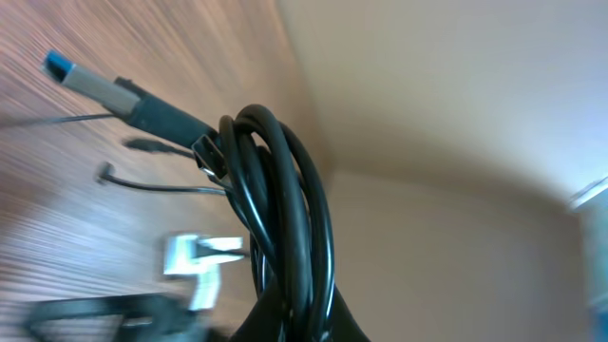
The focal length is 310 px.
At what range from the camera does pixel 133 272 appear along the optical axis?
0.364 metres

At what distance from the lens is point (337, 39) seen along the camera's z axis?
0.608m

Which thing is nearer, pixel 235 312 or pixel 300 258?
pixel 300 258

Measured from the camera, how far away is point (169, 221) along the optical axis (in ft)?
1.329

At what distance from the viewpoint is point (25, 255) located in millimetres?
256

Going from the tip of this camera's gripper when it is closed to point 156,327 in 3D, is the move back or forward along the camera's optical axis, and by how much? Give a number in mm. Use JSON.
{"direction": "forward", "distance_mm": 103}

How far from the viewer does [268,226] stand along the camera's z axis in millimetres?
81

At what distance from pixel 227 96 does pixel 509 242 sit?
911 millimetres

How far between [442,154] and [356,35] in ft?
1.447

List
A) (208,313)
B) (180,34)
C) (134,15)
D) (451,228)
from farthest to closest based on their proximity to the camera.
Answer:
(451,228) > (208,313) > (180,34) > (134,15)

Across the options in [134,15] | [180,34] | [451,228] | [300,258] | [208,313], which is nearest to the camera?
[300,258]

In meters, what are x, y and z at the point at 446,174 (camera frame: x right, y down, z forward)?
(0.434, 0.007, 0.942)

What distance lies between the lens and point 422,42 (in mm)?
557

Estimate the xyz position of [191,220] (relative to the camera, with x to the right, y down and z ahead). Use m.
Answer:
(-0.164, 0.071, 0.445)

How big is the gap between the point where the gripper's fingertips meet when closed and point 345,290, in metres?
0.935

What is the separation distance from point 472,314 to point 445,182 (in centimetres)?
38.8

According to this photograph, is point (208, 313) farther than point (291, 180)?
Yes

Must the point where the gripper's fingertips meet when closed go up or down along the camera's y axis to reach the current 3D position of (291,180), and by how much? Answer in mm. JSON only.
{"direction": "up", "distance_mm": 32}

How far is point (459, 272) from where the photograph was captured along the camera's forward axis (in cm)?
91.0

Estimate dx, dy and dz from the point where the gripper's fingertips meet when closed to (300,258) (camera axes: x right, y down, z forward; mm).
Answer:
(0, -13, -22)

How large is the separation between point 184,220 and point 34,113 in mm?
225

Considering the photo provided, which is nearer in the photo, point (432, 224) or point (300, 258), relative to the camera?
point (300, 258)

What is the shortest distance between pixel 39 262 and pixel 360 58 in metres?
0.595

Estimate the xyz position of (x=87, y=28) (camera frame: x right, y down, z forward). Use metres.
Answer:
(-0.194, -0.128, 0.272)

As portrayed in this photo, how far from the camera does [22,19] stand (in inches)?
9.04

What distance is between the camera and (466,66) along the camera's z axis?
574 millimetres

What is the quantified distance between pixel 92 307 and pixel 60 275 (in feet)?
0.422
